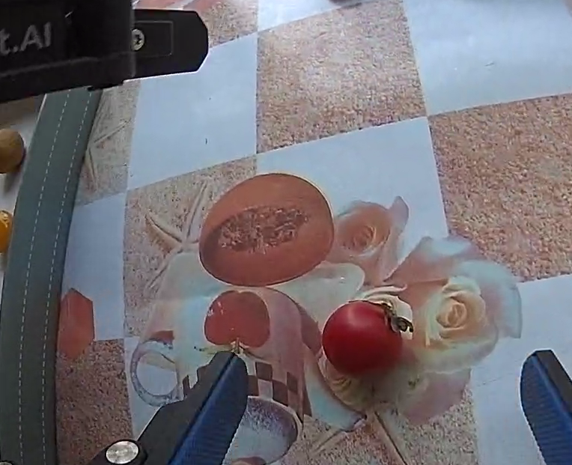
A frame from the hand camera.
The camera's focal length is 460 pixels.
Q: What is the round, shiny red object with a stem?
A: It is a tomato.
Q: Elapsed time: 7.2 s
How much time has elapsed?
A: 7.2 seconds
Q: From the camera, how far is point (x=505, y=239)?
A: 13.3 centimetres
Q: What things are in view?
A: A red tomato, blue gripper fingers, a black bracket, a grey stitched edge and a checkered surface printed with roses, a mug and starfish are in view.
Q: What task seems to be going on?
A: The gripper seems to be reaching to pick up a tomato.
